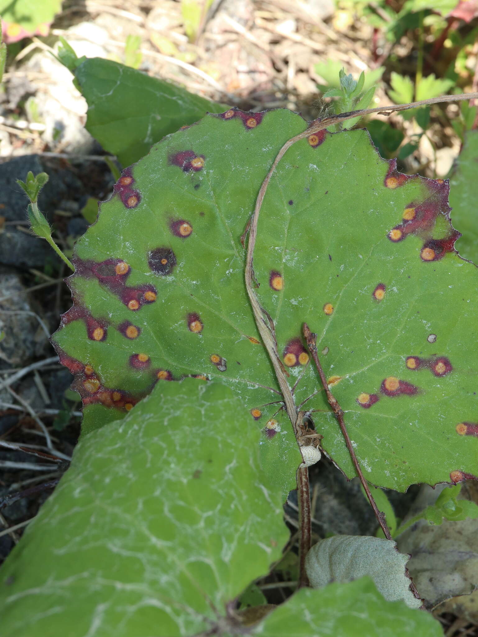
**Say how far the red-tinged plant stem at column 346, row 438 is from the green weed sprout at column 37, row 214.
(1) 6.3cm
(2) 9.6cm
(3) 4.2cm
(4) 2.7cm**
2

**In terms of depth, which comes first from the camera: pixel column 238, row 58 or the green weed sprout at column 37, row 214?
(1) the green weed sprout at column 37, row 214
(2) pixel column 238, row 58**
1

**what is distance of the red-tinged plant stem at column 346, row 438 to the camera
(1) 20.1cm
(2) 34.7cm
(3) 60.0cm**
1

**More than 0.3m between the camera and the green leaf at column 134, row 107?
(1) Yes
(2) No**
2

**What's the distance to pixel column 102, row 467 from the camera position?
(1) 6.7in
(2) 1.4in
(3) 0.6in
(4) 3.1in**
1

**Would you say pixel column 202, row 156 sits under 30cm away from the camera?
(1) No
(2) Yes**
2

